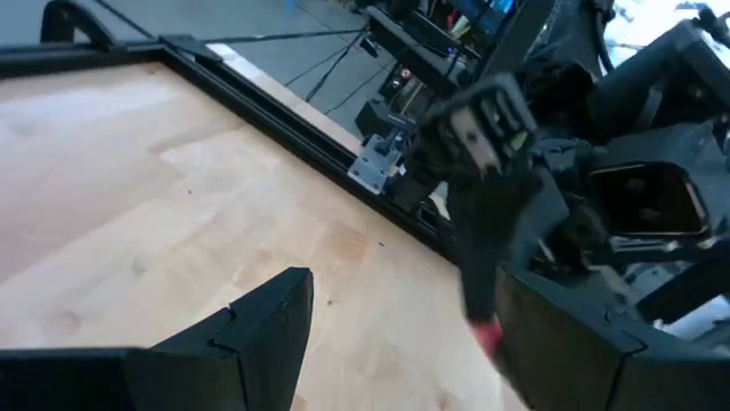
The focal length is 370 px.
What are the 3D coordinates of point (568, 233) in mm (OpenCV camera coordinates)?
(110, 13, 201)

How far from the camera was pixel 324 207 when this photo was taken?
0.434m

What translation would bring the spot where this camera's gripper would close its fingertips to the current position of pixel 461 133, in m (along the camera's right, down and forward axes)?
(0.039, -0.059, 0.086)

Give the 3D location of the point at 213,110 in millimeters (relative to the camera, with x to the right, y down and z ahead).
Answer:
(-190, -122, 454)

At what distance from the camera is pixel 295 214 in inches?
15.53

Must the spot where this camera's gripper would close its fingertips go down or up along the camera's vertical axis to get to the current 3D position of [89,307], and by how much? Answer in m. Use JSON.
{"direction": "down", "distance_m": 0.040}

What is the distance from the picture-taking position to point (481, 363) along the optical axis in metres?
0.387

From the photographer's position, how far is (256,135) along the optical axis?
0.464 meters

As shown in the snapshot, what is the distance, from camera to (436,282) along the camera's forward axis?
449 millimetres

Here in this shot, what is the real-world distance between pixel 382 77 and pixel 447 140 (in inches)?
176.93

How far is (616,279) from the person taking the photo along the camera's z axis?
0.210 metres

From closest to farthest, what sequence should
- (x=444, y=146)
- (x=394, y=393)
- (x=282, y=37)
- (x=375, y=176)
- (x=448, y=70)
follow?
(x=444, y=146)
(x=394, y=393)
(x=375, y=176)
(x=448, y=70)
(x=282, y=37)

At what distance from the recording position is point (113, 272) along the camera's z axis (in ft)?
0.792

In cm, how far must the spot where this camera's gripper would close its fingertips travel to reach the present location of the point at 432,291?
33.6

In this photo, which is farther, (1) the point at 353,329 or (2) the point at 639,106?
(1) the point at 353,329

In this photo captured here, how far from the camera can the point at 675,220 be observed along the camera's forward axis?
0.181 m

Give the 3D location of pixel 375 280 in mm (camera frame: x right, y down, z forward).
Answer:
(8, 74, 388)

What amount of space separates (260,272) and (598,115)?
273mm

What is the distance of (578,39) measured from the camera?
317 mm

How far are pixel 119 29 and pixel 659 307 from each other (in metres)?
2.724

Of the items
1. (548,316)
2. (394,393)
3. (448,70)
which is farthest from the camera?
(448,70)

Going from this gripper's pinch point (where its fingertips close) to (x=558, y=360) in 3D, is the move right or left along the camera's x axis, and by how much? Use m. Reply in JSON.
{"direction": "right", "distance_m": 0.029}

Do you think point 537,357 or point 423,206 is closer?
point 537,357

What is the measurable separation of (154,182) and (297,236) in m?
0.135

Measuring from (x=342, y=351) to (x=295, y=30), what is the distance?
4.388 m

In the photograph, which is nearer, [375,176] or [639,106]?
[639,106]

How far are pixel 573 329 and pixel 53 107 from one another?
0.409m
